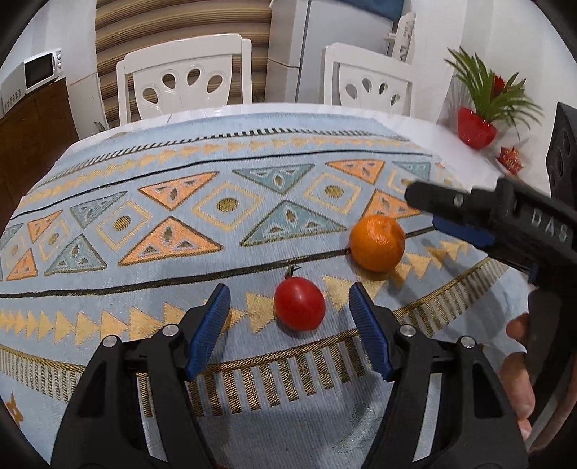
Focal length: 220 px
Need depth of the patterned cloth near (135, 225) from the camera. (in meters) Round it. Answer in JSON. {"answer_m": 0.16}
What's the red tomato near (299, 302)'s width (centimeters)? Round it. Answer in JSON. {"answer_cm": 3}
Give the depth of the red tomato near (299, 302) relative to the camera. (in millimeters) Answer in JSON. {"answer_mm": 111}
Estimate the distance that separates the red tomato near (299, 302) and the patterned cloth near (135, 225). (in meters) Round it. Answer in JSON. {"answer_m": 0.15}
